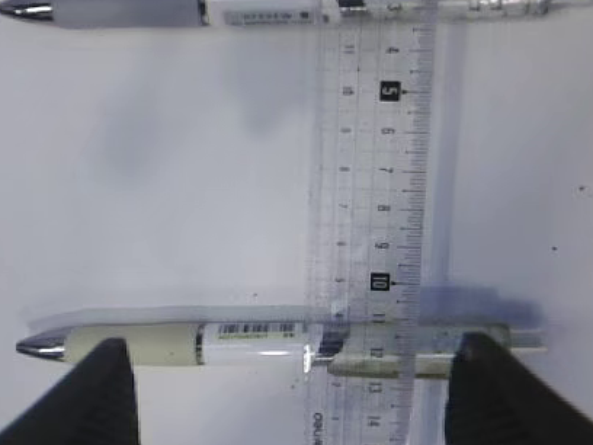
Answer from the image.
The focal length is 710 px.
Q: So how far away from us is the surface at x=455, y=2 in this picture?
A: 17.4 centimeters
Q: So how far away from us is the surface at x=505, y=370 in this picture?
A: 10.2 centimeters
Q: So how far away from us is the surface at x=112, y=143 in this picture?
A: 19.9 centimeters
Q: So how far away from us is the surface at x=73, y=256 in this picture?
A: 20.8 centimeters
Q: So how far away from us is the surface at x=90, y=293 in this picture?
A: 21.0 centimeters
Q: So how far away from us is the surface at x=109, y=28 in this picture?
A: 18.5 centimeters
